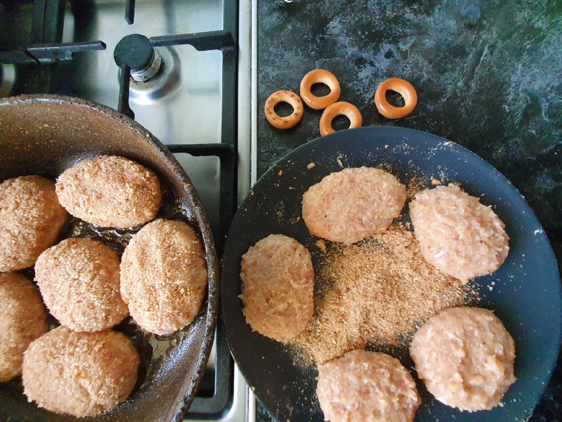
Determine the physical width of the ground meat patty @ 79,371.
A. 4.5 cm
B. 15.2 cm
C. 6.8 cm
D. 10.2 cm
C
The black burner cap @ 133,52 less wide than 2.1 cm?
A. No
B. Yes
A
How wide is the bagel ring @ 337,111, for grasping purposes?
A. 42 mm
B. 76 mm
A
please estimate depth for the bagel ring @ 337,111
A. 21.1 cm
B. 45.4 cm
B
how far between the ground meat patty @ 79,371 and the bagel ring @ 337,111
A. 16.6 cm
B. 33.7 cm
B
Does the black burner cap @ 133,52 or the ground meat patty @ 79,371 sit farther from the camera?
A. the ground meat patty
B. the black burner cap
B
